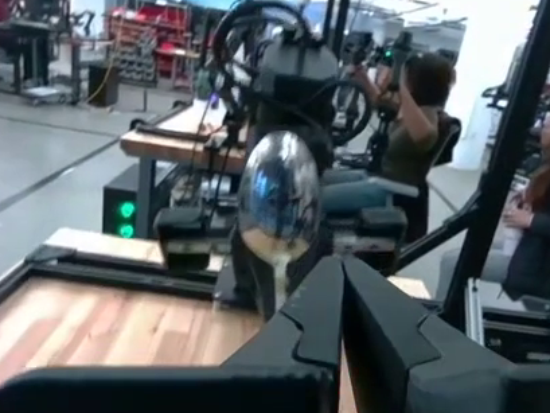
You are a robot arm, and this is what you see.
From the camera, how far is point (70, 92)?
It's roughly 5.91 meters from the lens.

Out of point (94, 198) and point (36, 225), which one is the farther away?
Point (94, 198).

Camera distance of point (119, 7)?
Roughly 5.47 meters.

I need the actual distance from point (46, 22) to point (94, 198), not the on-screen one.
roughly 3.30 meters

Tell me the distance from the viewpoint to point (117, 22).
It's about 5.56 meters away.

between point (46, 22) and point (375, 327) which is further from camera
Looks like point (46, 22).

